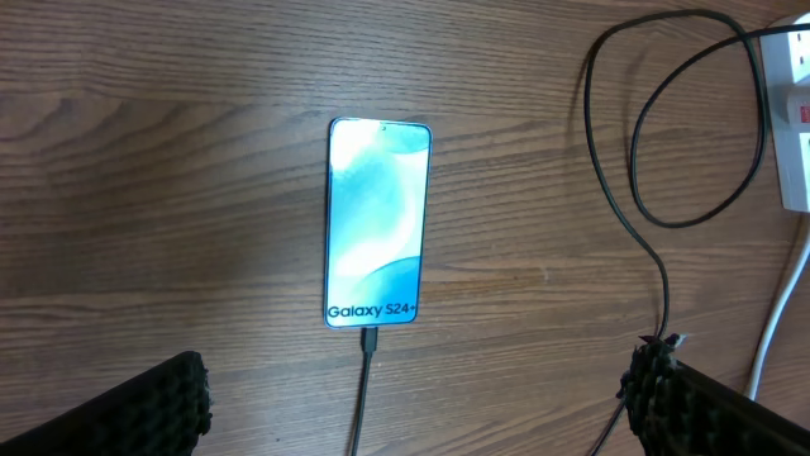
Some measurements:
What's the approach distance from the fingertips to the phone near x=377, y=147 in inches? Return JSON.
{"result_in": 8.8}

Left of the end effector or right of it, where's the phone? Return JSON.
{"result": "left"}

